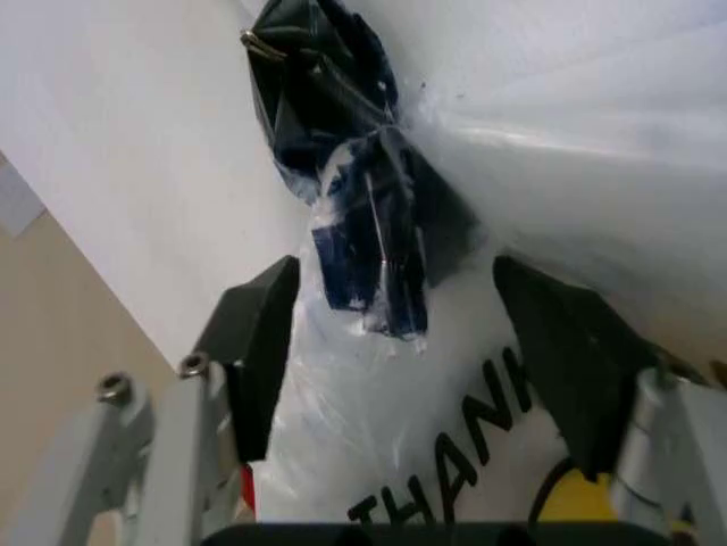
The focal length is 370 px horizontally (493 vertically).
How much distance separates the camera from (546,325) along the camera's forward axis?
103mm

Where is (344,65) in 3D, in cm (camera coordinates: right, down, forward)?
(-0.4, -4.5, 10.6)

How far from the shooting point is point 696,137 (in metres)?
0.086

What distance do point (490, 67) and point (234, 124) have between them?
161mm

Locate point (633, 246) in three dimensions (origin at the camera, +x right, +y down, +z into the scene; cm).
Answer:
(7.9, -0.6, 10.4)

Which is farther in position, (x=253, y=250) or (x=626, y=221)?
(x=253, y=250)

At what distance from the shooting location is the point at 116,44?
0.265 metres

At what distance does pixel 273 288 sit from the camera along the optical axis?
4.44 inches

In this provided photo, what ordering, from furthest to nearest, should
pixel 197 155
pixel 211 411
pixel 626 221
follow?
pixel 197 155, pixel 626 221, pixel 211 411

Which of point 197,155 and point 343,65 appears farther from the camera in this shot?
point 197,155

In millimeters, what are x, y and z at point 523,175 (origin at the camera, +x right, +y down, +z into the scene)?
(52, -23, 115)

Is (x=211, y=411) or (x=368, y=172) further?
(x=368, y=172)

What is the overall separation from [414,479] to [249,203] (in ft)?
0.560

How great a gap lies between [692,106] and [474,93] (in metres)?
0.052

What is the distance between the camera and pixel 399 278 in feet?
0.394

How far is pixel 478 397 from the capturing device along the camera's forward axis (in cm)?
15.4

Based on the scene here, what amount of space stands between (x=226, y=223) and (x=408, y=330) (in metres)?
0.213

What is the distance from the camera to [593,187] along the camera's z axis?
0.104 metres

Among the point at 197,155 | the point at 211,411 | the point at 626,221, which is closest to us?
the point at 211,411

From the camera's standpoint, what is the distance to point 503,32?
0.104m

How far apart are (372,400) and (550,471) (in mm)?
77

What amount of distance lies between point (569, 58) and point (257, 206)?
198mm

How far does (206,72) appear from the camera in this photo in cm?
21.5
